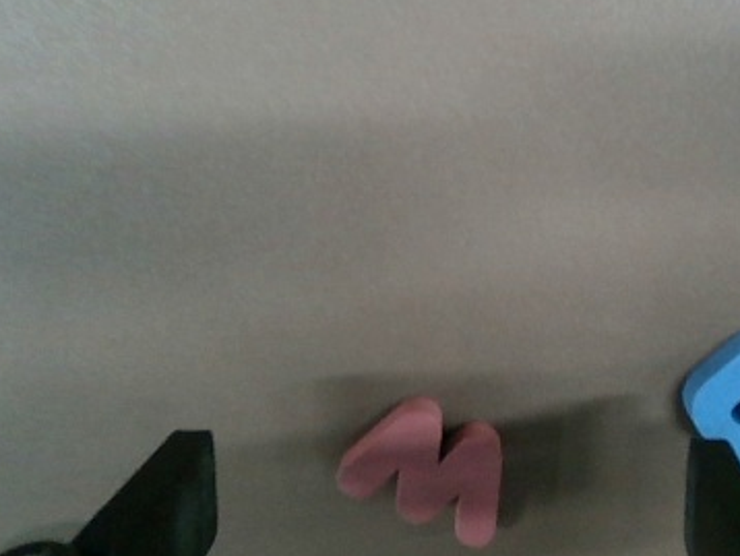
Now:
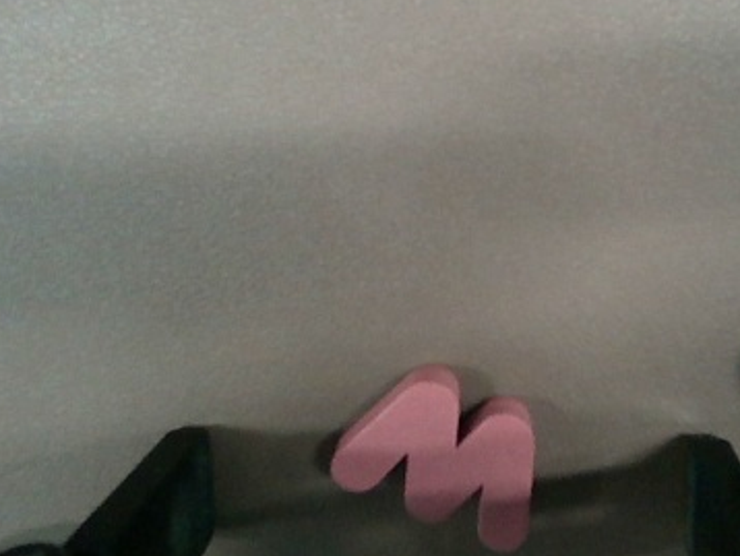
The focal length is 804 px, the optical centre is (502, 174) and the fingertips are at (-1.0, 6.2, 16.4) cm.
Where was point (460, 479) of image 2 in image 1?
[442, 489]
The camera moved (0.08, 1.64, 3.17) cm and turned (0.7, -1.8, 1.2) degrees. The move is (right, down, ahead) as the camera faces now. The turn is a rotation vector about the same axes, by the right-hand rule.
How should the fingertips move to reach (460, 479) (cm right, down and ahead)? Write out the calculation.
Match in image 1: (442, 489)
Lens distortion: small
Corrected for the turn = (442, 489) rotated by (-0.7, 1.8, -1.2) degrees = (474, 501)
Parallax in y = 501 - 479 = 22 px
Pixels from centre = 501 - 174 = 327 px
Depth = (focal length * move down - pixels from centre * move ahead) / parallax = (804 * 1.64 - 327 * 3.17) / 22 = (1318.56 - 1036.59) / 22 = 281.97 / 22 = 12.8 cm
Right of the camera = (x - centre x) * depth / focal length = (460 - 502) * 12.8 / 804 = -0.7 cm
Down from the camera = (y - centre y) * depth / focal length = (479 - 174) * 12.8 / 804 = 4.9 cm
Offset = (right, down, depth) - fingertips = (-0.7, 4.9, 12.8) - (-1.0, 6.2, 16.4) = (0.3, -1.3, -3.6) cm
Would closing now pinch that exact spot? maybe
